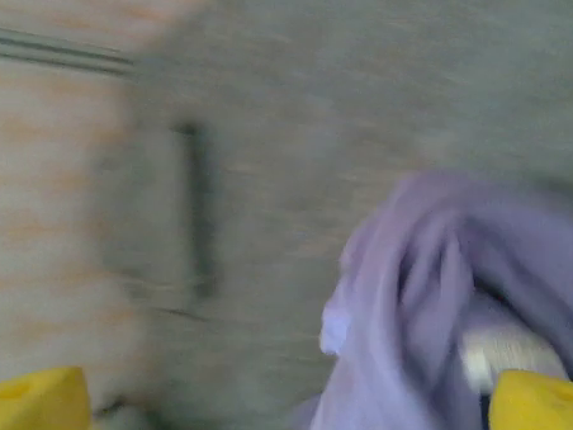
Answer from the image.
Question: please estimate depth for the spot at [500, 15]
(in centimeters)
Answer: 32.2 centimeters.

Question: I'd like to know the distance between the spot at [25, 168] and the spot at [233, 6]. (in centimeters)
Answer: 39.0 centimeters.

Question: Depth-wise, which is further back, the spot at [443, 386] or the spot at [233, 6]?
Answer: The spot at [233, 6].

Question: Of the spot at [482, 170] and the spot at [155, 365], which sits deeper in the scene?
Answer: The spot at [155, 365].

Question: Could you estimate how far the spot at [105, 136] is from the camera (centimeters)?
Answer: 78.5 centimeters.

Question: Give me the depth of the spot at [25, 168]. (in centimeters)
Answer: 70.6 centimeters.

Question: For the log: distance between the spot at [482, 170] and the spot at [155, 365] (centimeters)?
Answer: 56.1 centimeters.

